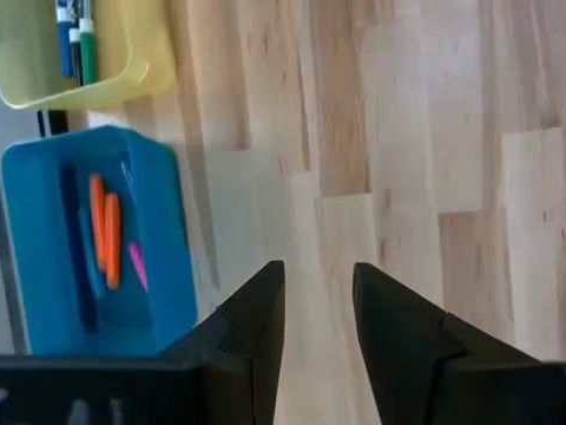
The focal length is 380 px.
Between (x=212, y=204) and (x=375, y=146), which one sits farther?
(x=212, y=204)

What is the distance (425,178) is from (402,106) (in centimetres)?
5.3

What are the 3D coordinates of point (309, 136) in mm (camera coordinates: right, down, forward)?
(20, -58, 292)

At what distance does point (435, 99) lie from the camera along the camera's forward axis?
0.858 feet

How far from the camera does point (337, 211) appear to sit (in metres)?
0.290

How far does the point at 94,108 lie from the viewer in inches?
13.54

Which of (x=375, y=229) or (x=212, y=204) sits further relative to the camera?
(x=212, y=204)

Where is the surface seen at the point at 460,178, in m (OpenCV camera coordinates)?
(0.123, -0.023, 0.261)

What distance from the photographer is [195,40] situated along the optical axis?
0.316 m

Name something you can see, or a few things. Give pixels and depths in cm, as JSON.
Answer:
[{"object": "blue bin", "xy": [40, 260], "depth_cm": 32.7}]

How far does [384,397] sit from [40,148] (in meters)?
0.331

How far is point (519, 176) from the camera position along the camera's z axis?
0.249 meters

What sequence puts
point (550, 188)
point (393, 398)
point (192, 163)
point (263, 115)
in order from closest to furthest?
point (393, 398), point (550, 188), point (263, 115), point (192, 163)

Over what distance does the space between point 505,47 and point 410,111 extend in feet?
0.228

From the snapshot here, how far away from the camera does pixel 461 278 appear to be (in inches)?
10.48

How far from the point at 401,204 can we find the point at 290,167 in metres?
0.088

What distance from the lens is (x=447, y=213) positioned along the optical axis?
0.871ft

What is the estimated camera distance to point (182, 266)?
322mm
